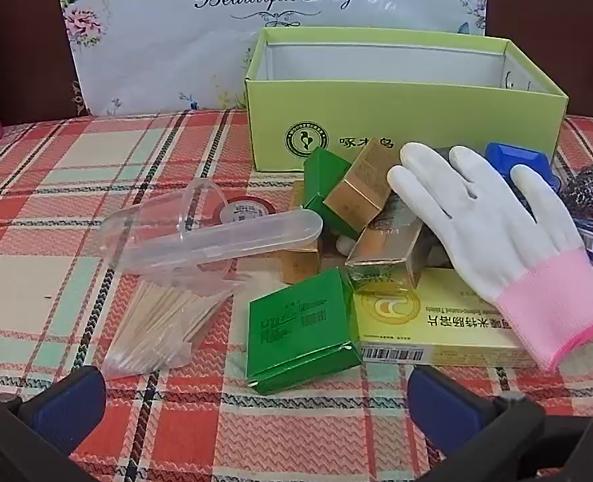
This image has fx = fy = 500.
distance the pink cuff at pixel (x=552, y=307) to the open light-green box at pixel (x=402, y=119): 20.2 cm
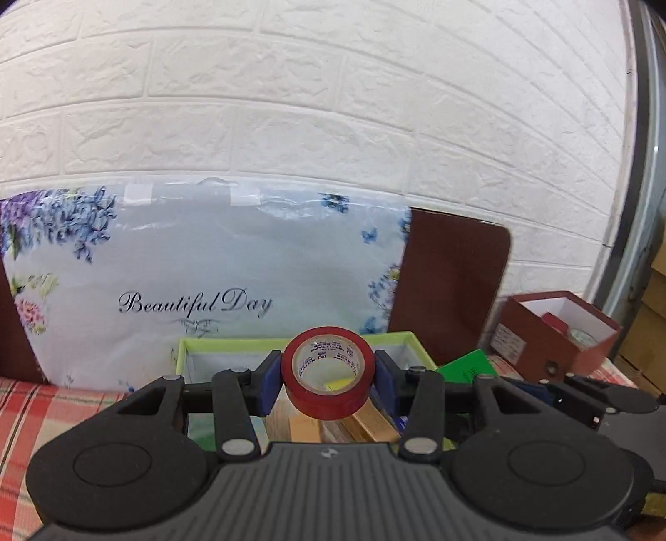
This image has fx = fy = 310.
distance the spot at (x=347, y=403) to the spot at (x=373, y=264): 24.6 cm
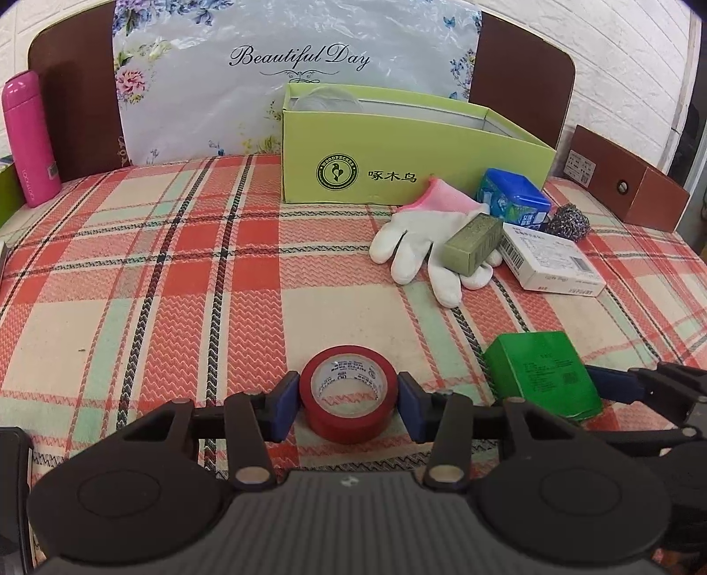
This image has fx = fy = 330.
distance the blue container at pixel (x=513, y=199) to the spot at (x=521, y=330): 11.6 cm
